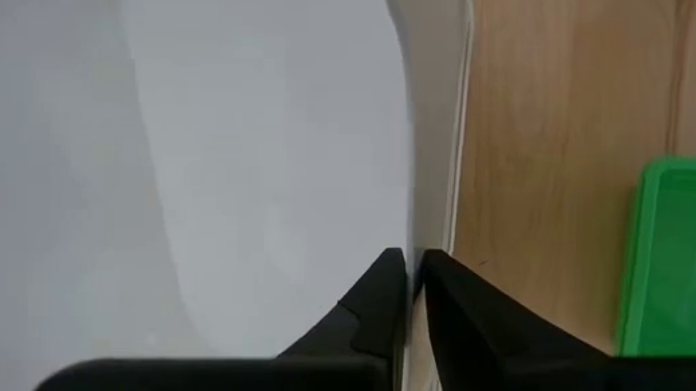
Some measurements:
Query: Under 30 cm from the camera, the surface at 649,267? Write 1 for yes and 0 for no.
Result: 1
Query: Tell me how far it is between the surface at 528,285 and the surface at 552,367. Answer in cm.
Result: 20.7 cm
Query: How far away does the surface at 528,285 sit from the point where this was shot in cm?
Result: 23.2 cm
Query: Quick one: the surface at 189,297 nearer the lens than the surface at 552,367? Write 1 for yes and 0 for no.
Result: 0
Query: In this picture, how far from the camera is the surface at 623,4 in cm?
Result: 20.9 cm
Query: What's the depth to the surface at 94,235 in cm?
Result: 33.2 cm
